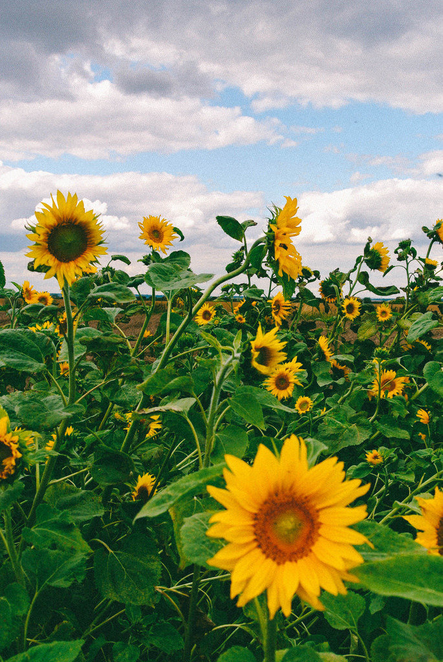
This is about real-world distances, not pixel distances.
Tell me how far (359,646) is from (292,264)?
3.45ft

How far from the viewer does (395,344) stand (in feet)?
9.42

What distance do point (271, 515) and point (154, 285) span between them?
72 cm

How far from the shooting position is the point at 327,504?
0.62 m

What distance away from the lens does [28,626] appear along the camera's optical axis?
104 centimetres

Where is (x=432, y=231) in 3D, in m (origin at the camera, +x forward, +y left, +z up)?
(3.01, -1.46, 0.69)

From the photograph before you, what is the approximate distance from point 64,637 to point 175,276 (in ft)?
3.15

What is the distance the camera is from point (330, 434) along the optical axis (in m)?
1.88

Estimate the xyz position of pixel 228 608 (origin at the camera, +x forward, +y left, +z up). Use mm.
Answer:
(1362, -22, -869)

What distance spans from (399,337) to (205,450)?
2428mm

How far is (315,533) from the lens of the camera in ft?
2.06

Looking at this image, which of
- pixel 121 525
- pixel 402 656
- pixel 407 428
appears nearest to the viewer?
pixel 402 656

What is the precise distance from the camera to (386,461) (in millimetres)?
1634

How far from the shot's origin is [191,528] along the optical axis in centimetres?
65

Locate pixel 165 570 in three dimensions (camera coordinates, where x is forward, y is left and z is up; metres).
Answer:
(1.30, 0.17, -0.72)

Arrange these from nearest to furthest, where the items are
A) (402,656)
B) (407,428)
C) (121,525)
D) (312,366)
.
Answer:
(402,656) → (121,525) → (407,428) → (312,366)

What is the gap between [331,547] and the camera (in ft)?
1.94

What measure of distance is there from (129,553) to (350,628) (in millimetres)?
535

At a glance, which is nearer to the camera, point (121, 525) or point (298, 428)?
point (121, 525)

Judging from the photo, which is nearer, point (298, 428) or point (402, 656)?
point (402, 656)

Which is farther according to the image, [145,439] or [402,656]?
[145,439]

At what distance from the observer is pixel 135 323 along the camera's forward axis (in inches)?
165

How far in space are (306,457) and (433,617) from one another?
3.01 ft
